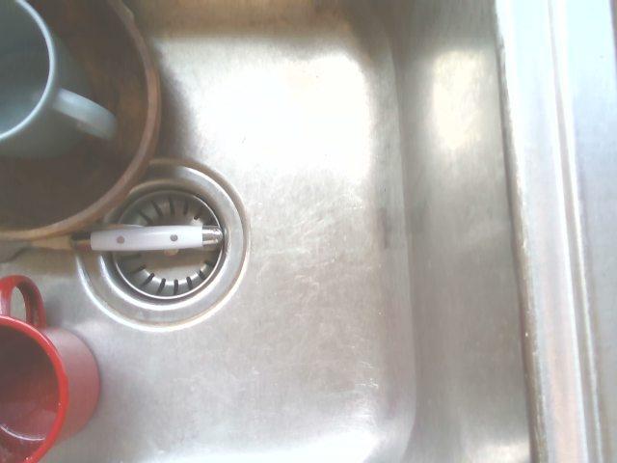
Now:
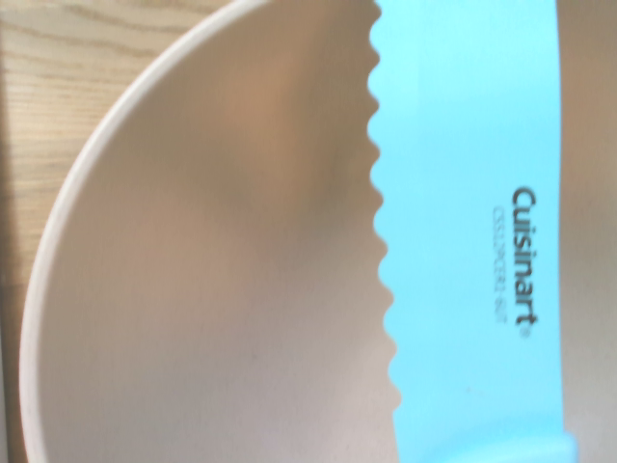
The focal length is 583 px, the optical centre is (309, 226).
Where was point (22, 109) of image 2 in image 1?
out of view
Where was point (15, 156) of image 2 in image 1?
out of view
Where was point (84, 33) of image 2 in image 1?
out of view
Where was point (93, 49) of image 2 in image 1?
out of view
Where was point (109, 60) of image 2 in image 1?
out of view
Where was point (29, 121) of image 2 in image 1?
out of view
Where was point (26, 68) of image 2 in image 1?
out of view
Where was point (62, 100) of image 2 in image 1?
out of view
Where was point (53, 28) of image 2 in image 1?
out of view
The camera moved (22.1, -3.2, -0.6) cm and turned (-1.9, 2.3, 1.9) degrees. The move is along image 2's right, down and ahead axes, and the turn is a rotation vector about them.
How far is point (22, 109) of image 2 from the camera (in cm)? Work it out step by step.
Same point in image 1: out of view, so can't triangulate
Estimated depth ≈ 21.5 cm
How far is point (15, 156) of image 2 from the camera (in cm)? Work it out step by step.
Same point in image 1: out of view, so can't triangulate
Estimated depth ≈ 21.5 cm
